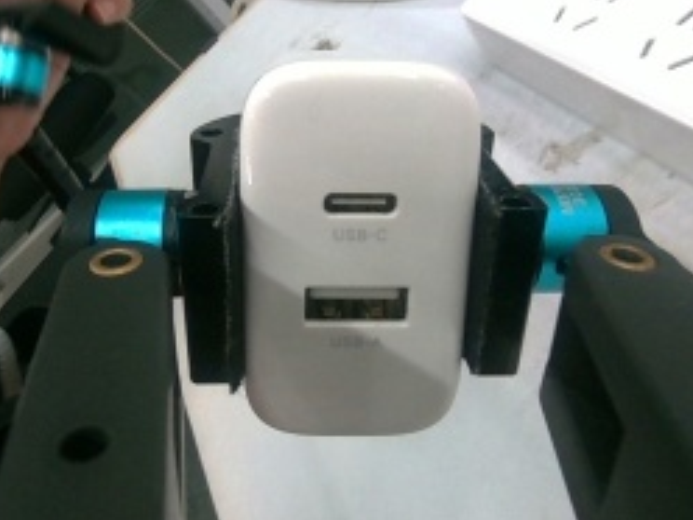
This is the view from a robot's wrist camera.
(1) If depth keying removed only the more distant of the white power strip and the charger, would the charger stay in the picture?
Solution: yes
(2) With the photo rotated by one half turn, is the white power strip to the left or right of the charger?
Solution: left
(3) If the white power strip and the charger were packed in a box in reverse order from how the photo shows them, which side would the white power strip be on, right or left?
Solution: left
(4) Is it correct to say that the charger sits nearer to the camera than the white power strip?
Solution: yes
